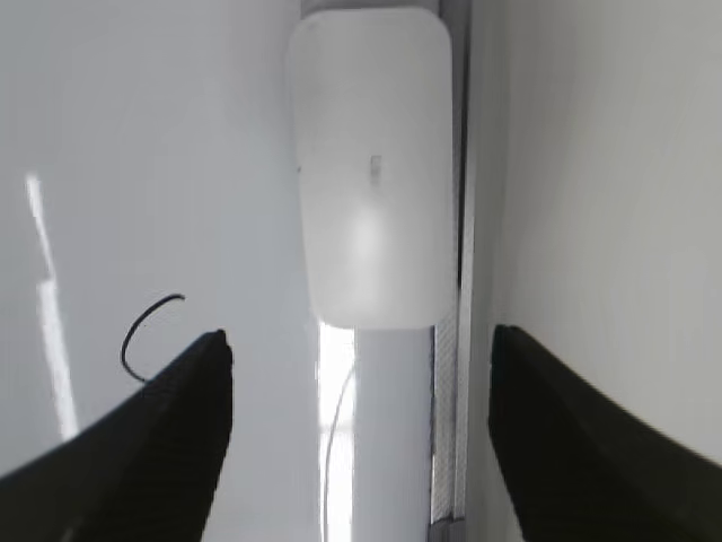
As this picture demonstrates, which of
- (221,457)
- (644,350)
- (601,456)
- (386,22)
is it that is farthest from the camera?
(644,350)

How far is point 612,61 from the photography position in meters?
0.237

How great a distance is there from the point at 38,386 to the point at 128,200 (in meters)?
0.107

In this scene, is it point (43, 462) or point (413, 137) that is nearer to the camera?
point (43, 462)

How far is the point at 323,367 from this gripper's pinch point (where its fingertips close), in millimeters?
146

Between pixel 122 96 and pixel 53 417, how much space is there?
0.163 meters

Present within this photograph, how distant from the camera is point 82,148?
0.820 ft

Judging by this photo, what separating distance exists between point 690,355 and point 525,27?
0.555 feet

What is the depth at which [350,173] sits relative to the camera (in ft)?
0.798

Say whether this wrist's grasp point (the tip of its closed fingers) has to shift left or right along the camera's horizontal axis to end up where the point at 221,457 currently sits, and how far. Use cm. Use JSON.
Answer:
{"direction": "left", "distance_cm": 2.8}

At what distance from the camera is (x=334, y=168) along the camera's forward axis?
0.798ft

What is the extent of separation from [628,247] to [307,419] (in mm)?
171

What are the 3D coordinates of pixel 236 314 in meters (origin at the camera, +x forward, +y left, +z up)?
(0.262, 0.060, -0.031)

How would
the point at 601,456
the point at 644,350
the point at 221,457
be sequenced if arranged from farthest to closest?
the point at 644,350 > the point at 221,457 > the point at 601,456

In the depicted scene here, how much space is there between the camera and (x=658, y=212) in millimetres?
250

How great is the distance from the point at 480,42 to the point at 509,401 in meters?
0.179

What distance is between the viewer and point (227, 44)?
23.7 cm

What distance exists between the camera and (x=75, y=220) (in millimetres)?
257

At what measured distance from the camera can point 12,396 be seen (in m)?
0.279

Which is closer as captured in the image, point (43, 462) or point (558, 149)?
point (43, 462)

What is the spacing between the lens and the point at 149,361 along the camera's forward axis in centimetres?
27.0

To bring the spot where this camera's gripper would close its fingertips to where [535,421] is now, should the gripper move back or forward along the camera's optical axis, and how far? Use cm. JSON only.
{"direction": "back", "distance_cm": 2.8}

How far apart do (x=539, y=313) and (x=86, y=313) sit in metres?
0.216

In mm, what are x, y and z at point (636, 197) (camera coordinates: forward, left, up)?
(249, -122, 24)

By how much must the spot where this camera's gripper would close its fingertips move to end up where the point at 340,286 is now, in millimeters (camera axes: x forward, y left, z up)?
(131, 10, 9)

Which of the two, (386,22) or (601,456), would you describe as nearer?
(601,456)

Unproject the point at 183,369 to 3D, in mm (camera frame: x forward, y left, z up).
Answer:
(98, 32, -21)
